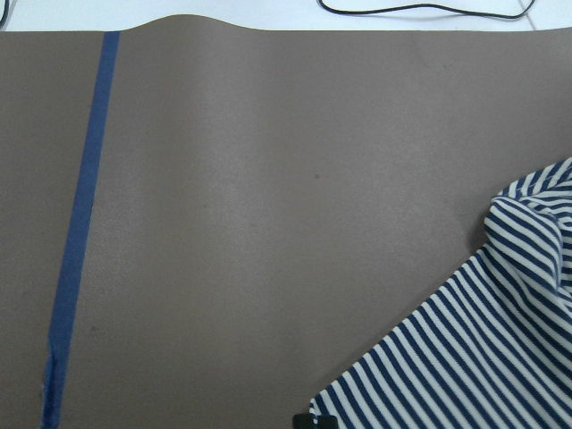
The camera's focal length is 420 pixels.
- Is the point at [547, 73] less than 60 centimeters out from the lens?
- yes
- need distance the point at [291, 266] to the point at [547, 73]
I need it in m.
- The distance is about 0.225 meters.
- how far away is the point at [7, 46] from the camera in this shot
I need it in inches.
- It's about 10.3 inches away.
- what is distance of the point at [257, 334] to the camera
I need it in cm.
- Its depth is about 18.8 centimeters.
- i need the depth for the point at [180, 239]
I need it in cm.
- Maybe 20.7 centimeters.
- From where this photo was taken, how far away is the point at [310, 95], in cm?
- About 25.7 centimeters.
